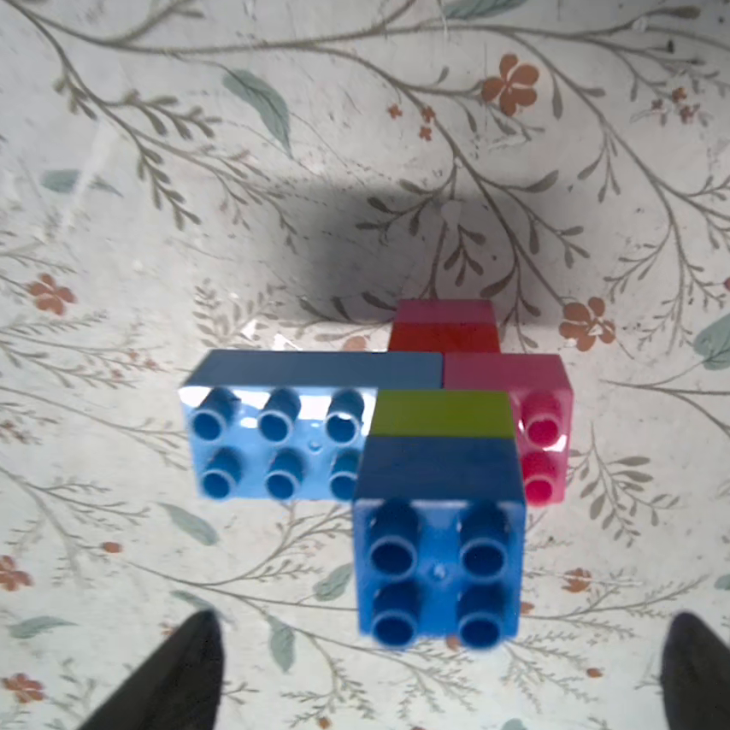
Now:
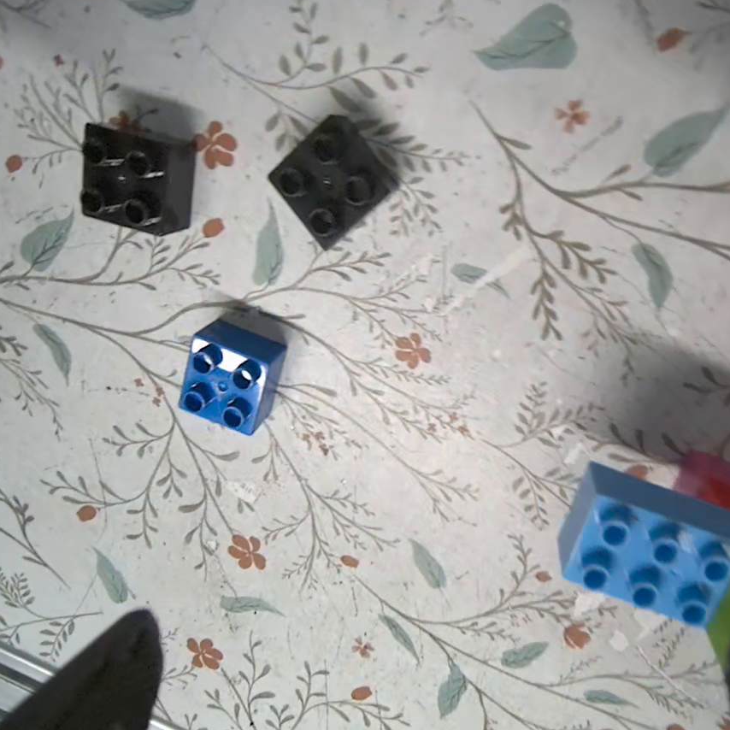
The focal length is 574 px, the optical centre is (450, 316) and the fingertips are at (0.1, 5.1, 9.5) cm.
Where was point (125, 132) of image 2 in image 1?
out of view
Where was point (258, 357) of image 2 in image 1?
out of view
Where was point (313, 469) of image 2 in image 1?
[22, 464]
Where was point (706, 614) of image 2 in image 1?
[354, 481]
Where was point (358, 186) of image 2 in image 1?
out of view
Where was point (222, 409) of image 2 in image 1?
out of view
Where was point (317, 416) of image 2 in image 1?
out of view
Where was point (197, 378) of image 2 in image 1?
out of view
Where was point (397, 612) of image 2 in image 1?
[187, 583]
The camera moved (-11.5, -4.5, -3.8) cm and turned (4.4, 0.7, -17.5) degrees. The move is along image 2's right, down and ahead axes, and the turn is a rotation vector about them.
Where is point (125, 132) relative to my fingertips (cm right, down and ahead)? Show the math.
Match in image 1: out of view, so can't triangulate
Depth by eye ≈ 19.9 cm
Right of the camera ≈ -11.3 cm
Down from the camera ≈ -5.9 cm
From the fingertips = (right, down, depth) - fingertips = (-11.3, -5.9, 19.9) - (0.1, 5.1, 9.5) = (-11.4, -11.0, 10.4) cm
Between the fingers? no
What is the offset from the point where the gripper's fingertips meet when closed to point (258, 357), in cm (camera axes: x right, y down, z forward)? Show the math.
Match in image 1: out of view, so can't triangulate
Depth by eye ≈ 22.0 cm
Right of the camera = (x - centre x) · depth / focal length = (258 - 450) · 22.0 / 574 = -7.4 cm
Down from the camera = (y - centre y) · depth / focal length = (357 - 316) · 22.0 / 574 = 1.6 cm
From the fingertips = (right, down, depth) - fingertips = (-7.4, 1.6, 22.0) - (0.1, 5.1, 9.5) = (-7.5, -3.5, 12.5) cm
Between the fingers? no
